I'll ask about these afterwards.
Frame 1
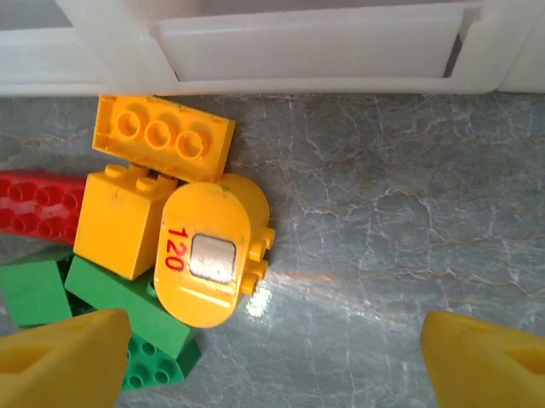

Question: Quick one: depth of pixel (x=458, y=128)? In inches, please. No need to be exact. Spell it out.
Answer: five inches

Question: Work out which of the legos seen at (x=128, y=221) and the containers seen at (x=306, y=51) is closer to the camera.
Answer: the containers

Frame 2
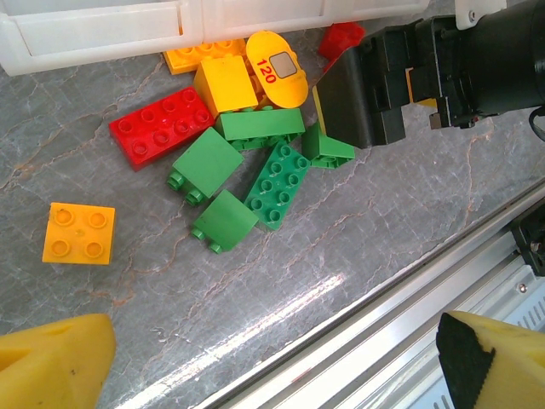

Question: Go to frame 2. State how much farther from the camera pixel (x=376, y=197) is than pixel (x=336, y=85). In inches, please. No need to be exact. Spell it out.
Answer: four inches

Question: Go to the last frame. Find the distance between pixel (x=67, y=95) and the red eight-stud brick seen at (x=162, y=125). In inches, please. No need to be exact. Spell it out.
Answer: three inches

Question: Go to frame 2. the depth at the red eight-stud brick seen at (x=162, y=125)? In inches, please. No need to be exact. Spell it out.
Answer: nine inches

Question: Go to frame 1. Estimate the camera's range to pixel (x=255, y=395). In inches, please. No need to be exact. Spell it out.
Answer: seven inches

